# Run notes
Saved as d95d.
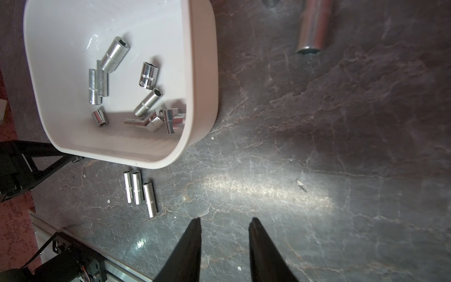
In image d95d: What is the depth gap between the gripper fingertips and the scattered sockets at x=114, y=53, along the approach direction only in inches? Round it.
7 inches
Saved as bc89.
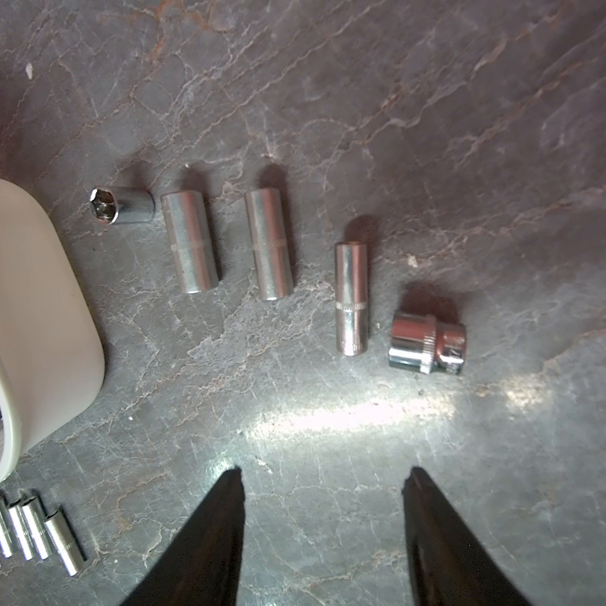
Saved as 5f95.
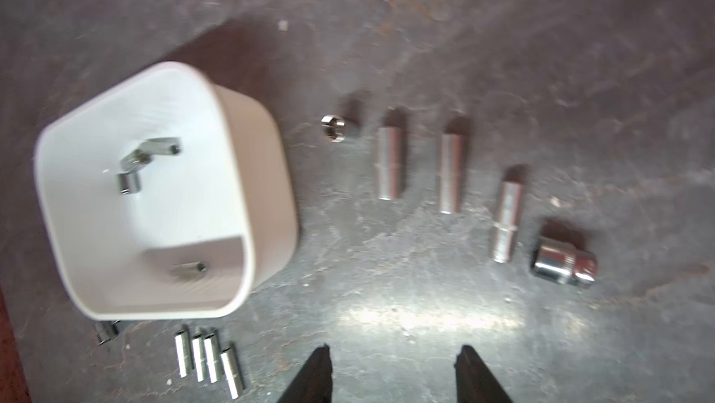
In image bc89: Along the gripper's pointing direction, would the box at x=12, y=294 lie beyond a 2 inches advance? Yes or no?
yes
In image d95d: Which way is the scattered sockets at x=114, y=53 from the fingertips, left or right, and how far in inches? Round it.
left by 6 inches
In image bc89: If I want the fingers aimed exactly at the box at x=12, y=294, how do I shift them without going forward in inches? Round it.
left by 6 inches, then up by 1 inch
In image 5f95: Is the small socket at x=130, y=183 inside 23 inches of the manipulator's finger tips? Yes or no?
yes
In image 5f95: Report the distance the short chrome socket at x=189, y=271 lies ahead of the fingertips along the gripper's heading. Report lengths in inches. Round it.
6 inches
